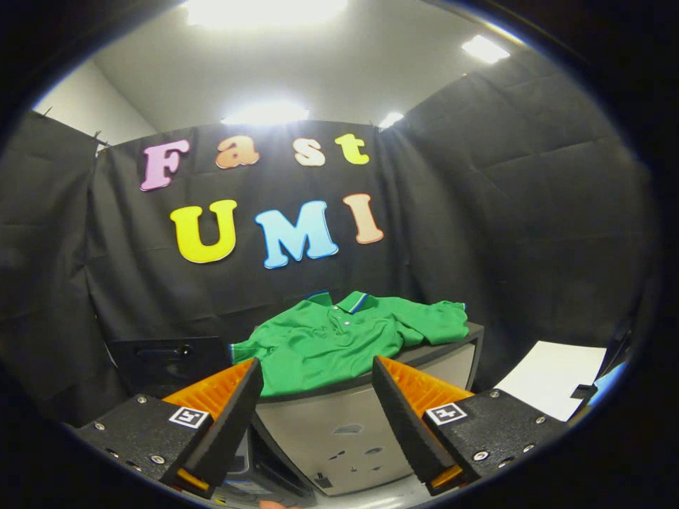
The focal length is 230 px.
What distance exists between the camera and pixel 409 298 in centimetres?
118.7

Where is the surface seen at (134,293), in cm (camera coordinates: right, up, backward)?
(-86.3, -18.2, -68.3)

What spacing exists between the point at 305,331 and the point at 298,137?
125.3 cm

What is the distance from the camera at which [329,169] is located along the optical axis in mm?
1192

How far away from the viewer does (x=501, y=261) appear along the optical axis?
82.9 centimetres

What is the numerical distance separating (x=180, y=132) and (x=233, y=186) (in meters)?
0.584

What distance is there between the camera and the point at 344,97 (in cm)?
231.8

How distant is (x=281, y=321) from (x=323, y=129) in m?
1.340

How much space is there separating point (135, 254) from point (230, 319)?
56.1cm

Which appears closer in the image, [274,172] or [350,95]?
[274,172]

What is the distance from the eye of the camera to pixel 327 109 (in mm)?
2518

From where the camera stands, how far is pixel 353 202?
3.872 feet

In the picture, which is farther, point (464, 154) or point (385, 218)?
point (385, 218)

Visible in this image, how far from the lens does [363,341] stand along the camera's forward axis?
333 millimetres

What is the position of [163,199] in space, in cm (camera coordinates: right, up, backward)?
(-83.6, 31.9, -85.4)

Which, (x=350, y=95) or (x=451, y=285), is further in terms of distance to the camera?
(x=350, y=95)

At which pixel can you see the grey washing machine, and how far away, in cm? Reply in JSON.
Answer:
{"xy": [349, 416], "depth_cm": 27.0}

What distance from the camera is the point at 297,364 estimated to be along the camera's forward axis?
0.276 meters
